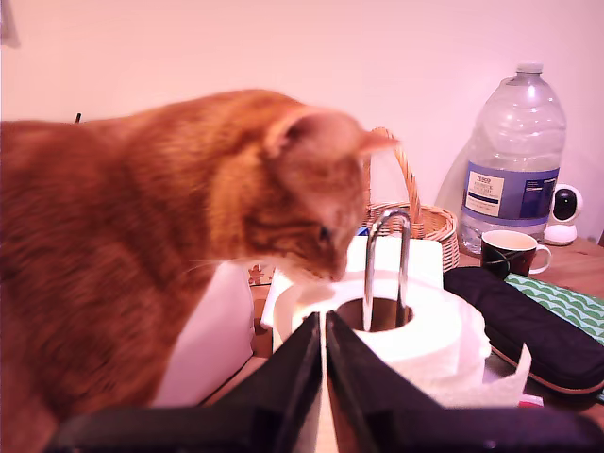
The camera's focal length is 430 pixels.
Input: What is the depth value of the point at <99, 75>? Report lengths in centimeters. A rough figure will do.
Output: about 62 centimeters
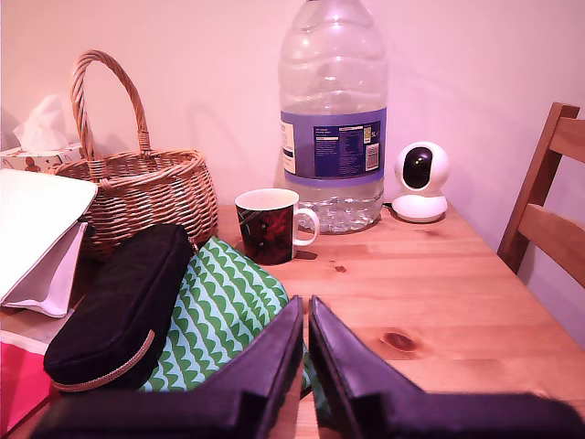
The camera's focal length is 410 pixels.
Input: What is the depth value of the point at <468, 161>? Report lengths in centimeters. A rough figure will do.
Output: about 66 centimeters
